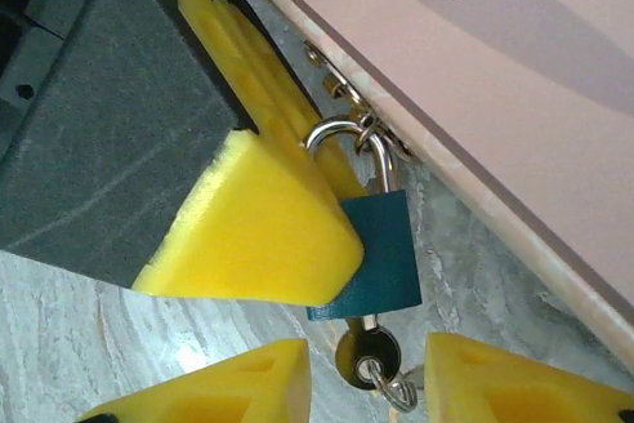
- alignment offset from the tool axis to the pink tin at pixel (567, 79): 0.03 m right, then 0.05 m up
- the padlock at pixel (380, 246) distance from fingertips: 0.02 m
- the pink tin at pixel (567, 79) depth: 0.08 m
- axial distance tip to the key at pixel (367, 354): 0.01 m
